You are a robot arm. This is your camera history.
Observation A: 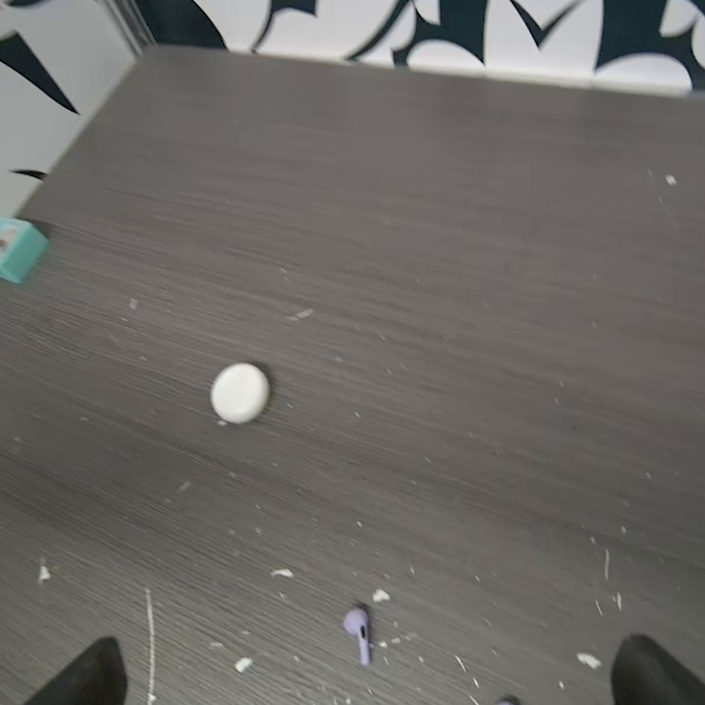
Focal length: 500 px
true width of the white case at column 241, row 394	5.3 cm
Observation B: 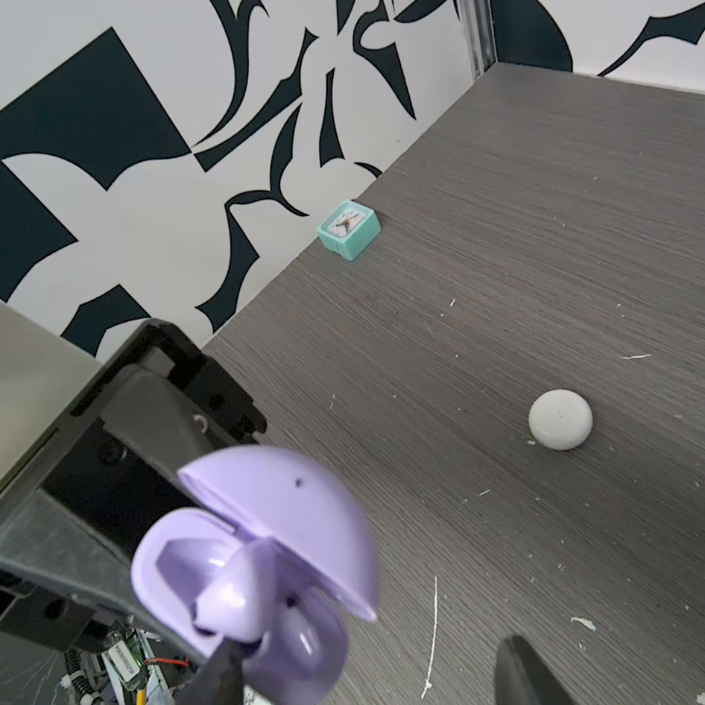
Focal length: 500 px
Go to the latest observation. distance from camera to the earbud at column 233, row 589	9.1 cm
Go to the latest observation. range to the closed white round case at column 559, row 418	41.0 cm
